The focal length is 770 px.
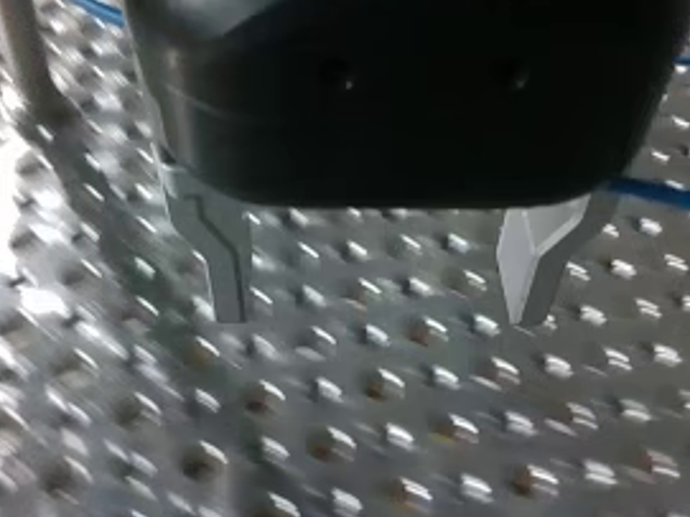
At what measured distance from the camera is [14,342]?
0.18 m

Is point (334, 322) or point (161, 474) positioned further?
point (334, 322)

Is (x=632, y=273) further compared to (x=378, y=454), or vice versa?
(x=632, y=273)

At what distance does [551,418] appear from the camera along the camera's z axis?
0.597ft

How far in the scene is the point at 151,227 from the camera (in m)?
0.21

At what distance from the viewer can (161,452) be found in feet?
0.56

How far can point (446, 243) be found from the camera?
0.705 ft

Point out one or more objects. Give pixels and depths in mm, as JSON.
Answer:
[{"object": "upright post", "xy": [19, 31], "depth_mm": 212}]

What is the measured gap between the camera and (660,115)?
0.26 m

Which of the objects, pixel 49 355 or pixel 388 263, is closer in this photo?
pixel 49 355

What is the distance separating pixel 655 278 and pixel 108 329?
145 mm

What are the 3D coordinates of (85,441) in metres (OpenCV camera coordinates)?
(-0.057, 0.040, 0.169)

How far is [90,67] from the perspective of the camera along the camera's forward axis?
25.4 centimetres

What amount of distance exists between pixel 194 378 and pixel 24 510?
0.149 feet

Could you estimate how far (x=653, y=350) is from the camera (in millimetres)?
197

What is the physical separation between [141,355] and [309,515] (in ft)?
0.18

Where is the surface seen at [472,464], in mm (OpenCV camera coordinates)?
(28, 46, 173)
